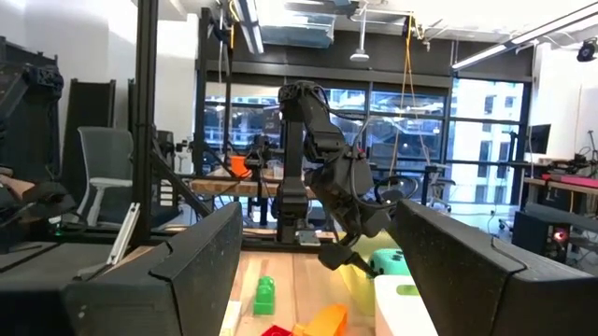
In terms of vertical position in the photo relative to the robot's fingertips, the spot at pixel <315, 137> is further up.
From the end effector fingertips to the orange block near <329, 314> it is 395 mm.
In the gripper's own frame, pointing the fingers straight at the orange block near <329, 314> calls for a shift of 36 mm to the right and 305 mm down.
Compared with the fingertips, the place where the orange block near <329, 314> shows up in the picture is lower.
